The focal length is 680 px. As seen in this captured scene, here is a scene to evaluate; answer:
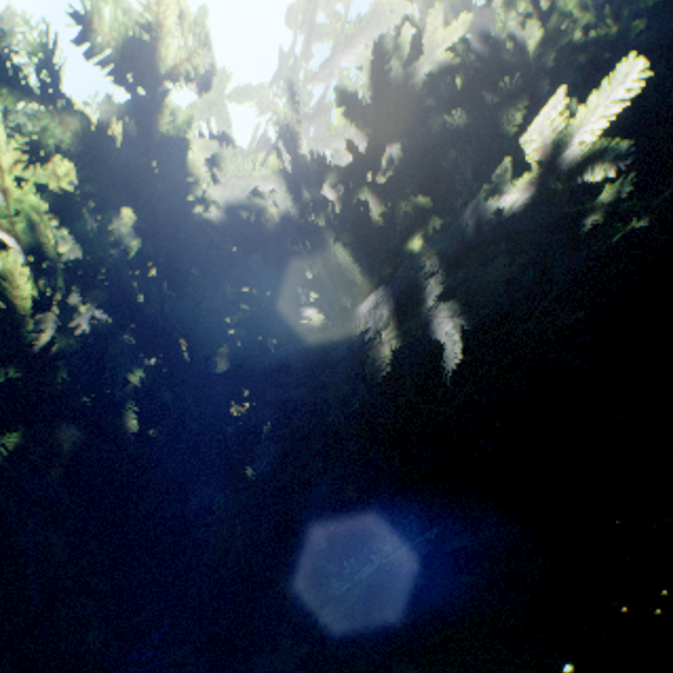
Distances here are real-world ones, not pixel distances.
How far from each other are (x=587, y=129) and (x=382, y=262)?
278 cm

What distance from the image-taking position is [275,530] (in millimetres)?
3376

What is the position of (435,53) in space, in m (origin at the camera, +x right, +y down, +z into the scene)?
(0.87, -2.44, 6.27)

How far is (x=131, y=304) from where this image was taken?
435cm

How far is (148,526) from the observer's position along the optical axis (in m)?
4.74

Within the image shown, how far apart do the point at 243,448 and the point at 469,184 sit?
3409 millimetres

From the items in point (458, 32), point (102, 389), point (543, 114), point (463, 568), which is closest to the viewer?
point (543, 114)

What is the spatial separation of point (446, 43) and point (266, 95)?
2913mm

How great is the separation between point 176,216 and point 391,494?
226cm

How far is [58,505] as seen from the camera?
3.72m

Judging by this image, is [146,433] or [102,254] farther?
[146,433]

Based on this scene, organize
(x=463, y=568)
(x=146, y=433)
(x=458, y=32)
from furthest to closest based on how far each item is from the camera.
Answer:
(x=458, y=32)
(x=463, y=568)
(x=146, y=433)

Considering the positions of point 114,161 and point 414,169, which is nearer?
point 114,161

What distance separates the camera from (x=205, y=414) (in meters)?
4.51

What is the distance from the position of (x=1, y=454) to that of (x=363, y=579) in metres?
1.85

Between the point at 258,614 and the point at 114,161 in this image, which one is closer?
the point at 258,614

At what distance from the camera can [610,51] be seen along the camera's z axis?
7672mm

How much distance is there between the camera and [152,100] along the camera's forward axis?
4.00 m

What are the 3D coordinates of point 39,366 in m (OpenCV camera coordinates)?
(-1.76, 0.19, 4.01)

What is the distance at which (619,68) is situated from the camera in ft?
10.2

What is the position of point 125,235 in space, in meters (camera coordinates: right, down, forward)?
(-1.56, -0.72, 5.11)

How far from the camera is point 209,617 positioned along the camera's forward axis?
13.2ft

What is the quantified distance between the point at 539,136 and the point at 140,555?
349cm
